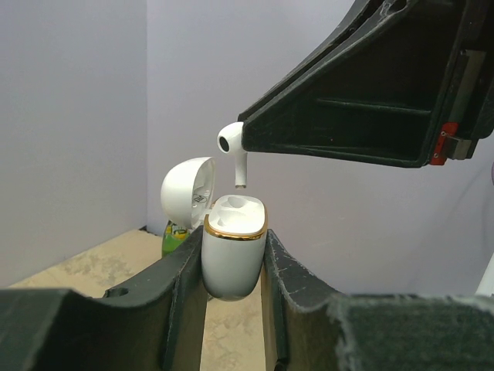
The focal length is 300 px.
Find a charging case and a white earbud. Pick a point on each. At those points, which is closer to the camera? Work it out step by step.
Charging case: at (234, 220), depth ≈ 10.7 cm
White earbud: at (230, 134), depth ≈ 13.4 cm
Depths: 10.7 < 13.4
Closer: charging case
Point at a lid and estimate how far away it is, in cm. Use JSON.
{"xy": [187, 185], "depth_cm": 11.0}
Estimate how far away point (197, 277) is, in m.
0.102
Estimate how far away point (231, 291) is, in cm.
10.0
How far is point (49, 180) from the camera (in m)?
0.635
